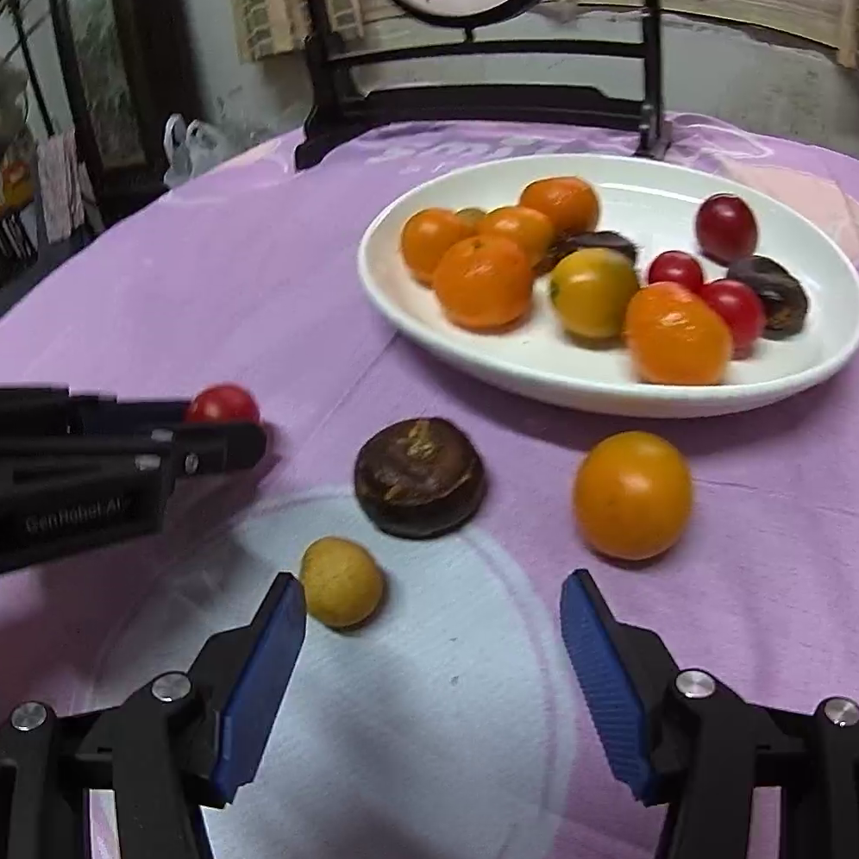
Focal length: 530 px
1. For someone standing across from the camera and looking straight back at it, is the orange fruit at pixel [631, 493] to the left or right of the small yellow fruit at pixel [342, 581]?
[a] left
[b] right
[a] left
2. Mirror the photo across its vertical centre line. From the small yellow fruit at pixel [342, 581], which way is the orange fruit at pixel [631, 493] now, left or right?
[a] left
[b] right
[a] left
